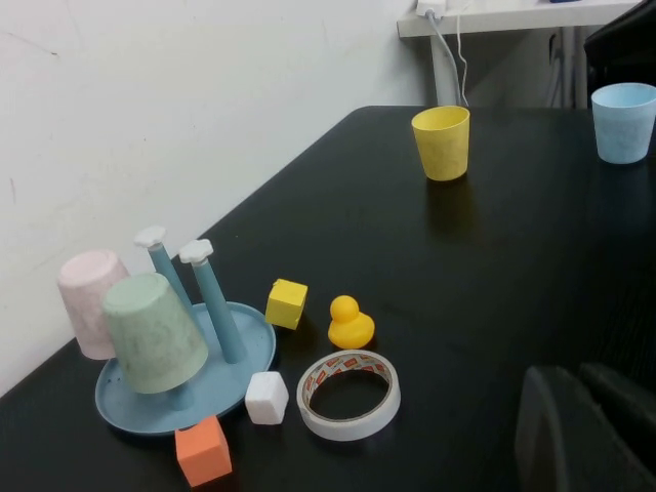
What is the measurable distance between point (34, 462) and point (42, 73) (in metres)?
0.400

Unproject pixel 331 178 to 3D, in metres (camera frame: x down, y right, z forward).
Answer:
(-0.114, 0.001, 0.980)

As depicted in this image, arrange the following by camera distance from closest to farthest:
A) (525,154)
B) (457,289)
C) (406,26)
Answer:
(457,289), (525,154), (406,26)

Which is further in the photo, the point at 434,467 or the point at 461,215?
the point at 461,215

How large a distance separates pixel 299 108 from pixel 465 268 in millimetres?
512

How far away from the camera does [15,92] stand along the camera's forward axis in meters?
0.654

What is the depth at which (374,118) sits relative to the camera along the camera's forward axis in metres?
1.181

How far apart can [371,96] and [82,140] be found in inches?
27.38

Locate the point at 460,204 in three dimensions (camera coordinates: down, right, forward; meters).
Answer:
(-0.062, 0.172, 0.824)

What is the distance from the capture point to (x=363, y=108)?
1236mm

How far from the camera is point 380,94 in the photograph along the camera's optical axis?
4.325ft

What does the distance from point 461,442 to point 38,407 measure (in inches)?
16.62

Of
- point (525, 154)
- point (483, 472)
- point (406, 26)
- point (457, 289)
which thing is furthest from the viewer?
point (406, 26)

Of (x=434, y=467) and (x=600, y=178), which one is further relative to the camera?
(x=600, y=178)

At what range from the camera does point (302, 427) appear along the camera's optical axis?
537mm

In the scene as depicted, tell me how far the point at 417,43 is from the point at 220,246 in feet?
2.674

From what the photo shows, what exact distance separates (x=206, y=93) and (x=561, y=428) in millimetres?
861

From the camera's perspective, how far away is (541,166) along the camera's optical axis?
34.30 inches

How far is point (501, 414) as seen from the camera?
0.507 m

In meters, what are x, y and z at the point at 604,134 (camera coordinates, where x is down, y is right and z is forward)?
(-0.153, 0.357, 0.822)

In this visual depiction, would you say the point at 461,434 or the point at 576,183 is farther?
the point at 576,183

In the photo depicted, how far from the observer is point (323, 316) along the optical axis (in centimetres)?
67.2

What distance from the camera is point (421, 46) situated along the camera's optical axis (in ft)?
4.747
